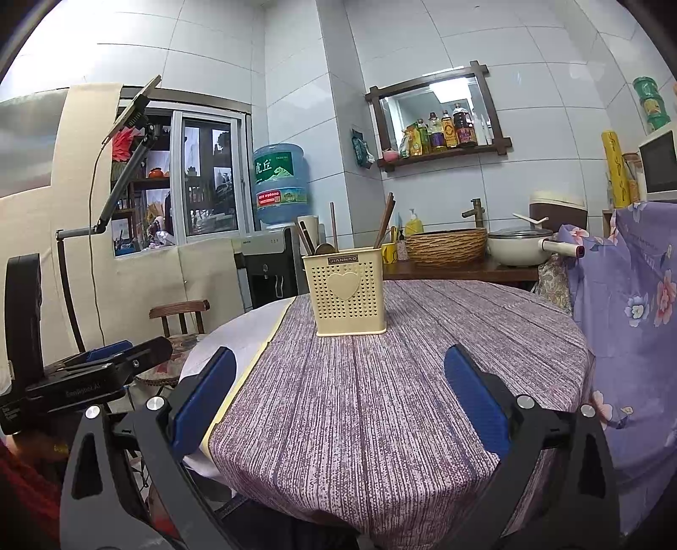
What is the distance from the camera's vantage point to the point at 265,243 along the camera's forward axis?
1124 millimetres

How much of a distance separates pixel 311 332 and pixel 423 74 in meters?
1.55

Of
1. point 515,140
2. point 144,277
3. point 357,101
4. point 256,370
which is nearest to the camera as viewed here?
point 256,370

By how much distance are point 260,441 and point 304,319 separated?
0.39 m

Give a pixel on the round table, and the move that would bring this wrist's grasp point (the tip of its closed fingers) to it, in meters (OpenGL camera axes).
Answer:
(381, 389), offset (0.050, -0.104, -0.162)

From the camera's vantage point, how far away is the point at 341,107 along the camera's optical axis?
1.16m

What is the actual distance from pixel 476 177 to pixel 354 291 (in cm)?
112.0

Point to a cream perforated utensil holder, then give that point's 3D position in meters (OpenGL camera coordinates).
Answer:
(348,293), at (0.016, -0.036, -0.461)

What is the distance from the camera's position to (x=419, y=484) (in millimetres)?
143

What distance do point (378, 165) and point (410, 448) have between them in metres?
1.49

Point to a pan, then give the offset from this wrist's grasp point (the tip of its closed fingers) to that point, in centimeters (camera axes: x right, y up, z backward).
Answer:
(520,247), offset (62.4, 12.4, -61.0)

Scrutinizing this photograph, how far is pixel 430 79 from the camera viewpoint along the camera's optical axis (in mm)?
1103

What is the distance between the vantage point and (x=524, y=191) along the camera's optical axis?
1025mm

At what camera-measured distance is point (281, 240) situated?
106.9 cm

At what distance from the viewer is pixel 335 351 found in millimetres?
412

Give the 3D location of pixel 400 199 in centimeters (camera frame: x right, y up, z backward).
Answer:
(35.6, 42.3, -143.6)

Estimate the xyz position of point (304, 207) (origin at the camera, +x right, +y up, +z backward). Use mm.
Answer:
(-166, 320, -1226)

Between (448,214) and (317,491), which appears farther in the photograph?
(448,214)

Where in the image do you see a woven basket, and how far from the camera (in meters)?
(446, 245), 0.938 meters

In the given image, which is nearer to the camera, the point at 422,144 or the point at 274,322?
the point at 274,322

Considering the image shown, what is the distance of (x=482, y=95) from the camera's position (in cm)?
98.8
